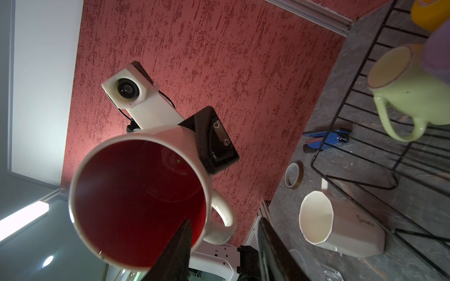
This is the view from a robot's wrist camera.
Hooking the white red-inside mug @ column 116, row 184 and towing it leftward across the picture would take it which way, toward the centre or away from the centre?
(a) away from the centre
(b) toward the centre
(a)

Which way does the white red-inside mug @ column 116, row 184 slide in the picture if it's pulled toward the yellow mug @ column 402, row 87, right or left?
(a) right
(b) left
(a)

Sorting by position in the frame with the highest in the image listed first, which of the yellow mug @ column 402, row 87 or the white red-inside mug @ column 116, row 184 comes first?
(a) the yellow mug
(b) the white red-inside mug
(a)

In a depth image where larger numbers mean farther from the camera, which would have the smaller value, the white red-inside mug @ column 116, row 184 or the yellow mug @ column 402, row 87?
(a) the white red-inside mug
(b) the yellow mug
(a)

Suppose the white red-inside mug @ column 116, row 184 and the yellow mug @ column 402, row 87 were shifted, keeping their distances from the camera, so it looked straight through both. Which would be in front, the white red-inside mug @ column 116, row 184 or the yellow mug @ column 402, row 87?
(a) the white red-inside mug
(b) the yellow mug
(a)

